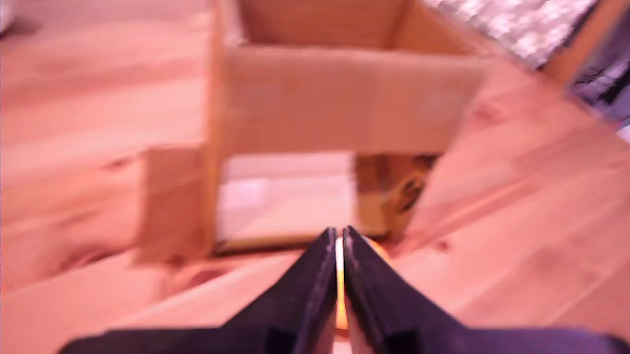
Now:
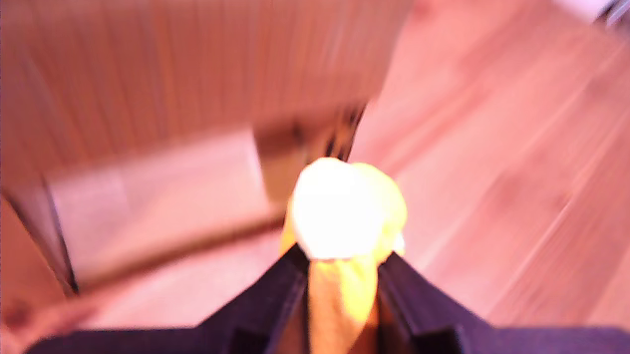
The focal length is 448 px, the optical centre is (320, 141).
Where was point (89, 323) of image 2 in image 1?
[221, 277]
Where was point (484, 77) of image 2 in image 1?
[536, 174]
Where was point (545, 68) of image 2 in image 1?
[592, 177]
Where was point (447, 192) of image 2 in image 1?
[494, 252]
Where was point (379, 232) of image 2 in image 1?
moved
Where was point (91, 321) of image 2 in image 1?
[223, 276]
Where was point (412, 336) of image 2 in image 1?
on the gripper
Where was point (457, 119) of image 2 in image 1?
[508, 200]
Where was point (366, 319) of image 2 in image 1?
moved
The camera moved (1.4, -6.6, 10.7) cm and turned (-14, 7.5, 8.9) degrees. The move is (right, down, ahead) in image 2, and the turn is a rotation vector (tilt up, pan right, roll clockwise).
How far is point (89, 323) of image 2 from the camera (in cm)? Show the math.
In image 1: (221, 277)
Lens distortion: small
Corrected for the turn = (221, 277) rotated by (14, -7.5, -8.9) degrees = (177, 184)
Shift in y = 184 − 323 = -139 px
Pixels from centre = 184 − 141 = 43 px
Depth = (focal length × move down − pixels from centre × move ahead) / shift = (448 × (-6.6) − 43 × 10.7) / (-139) = (-2956.8 − 460.1) / (-139) = -3416.9 / (-139) = 24.6 cm
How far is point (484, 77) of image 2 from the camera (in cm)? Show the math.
In image 1: (536, 174)
Lens distortion: small
Corrected for the turn = (536, 174) rotated by (14, -7.5, -8.9) degrees = (465, 37)
Shift in y = 37 − 77 = -40 px
Pixels from centre = 37 − 141 = -104 px
Depth = (focal length × move down − pixels from centre × move ahead) / shift = (448 × (-6.6) − (-104) × 10.7) / (-40) = (-2956.8 − (-1112.8)) / (-40) = -1844 / (-40) = 46.1 cm
